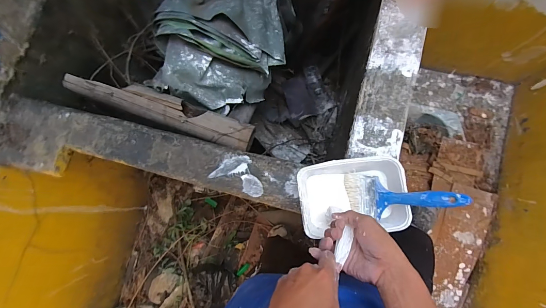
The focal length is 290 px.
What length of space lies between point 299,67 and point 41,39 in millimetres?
891

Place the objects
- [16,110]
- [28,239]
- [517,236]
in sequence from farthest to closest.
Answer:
[517,236], [28,239], [16,110]

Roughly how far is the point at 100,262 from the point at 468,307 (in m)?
1.475

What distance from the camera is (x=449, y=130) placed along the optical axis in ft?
4.007

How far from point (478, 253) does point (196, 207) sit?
118.9 centimetres

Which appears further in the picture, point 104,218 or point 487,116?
point 487,116

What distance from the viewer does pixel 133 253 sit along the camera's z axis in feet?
4.342

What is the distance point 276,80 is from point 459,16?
0.688 metres

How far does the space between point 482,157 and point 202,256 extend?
1.258 m

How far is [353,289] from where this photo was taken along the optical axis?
45.9 centimetres

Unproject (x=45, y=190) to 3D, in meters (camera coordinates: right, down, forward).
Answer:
(-0.635, 0.103, 0.805)

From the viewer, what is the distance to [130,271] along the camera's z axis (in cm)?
131.7

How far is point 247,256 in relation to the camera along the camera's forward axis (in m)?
1.264

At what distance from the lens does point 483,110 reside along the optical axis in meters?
1.231

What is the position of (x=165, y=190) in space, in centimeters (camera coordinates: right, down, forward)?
(-49.8, 16.9, 134.2)

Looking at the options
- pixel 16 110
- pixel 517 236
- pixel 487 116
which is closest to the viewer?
pixel 16 110

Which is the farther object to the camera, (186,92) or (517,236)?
(517,236)

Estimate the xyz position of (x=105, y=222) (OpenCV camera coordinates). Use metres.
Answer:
(-0.627, 0.255, 1.076)

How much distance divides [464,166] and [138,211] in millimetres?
1409

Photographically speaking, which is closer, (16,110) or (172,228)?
(16,110)

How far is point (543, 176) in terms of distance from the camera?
95.6cm

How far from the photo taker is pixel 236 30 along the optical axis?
0.744 m

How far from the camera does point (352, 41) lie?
3.723 feet
